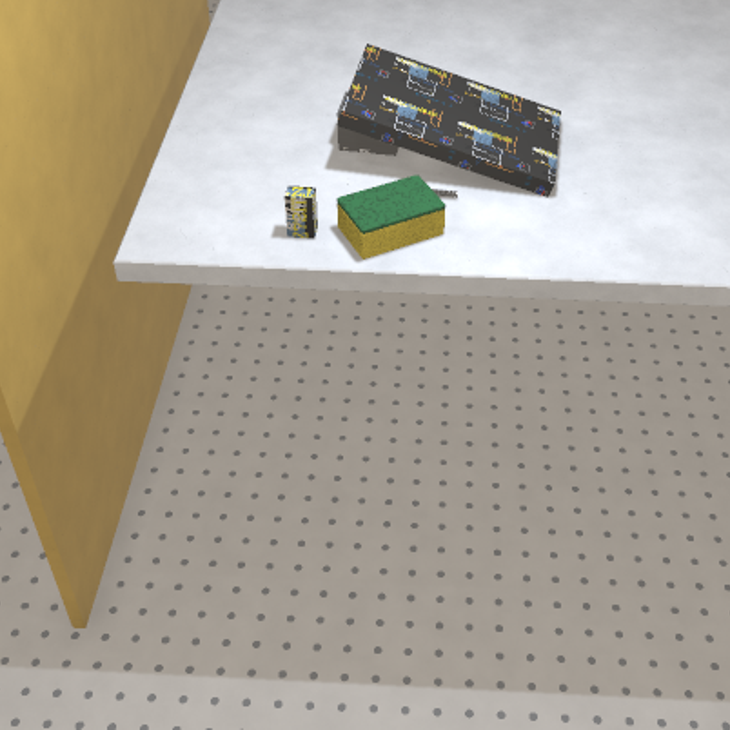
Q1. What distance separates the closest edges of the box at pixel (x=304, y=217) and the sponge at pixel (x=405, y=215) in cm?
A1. Around 2.2 cm

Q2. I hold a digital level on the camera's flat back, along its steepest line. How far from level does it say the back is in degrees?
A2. Around 45°

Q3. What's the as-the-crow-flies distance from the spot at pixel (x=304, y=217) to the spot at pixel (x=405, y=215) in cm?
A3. Around 10.9 cm

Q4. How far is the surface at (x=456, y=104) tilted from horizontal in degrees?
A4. Around 16°

